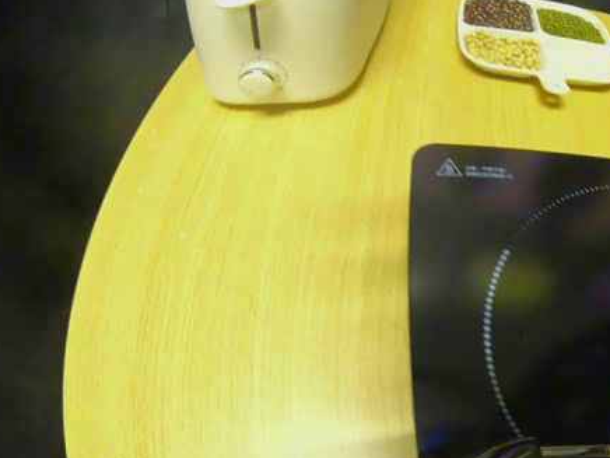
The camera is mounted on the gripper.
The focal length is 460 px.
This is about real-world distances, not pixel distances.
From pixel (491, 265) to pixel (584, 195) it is 0.067 meters.
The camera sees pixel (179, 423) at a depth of 0.188 meters.
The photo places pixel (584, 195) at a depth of 0.187 meters.
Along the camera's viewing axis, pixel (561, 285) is 0.166 meters out.
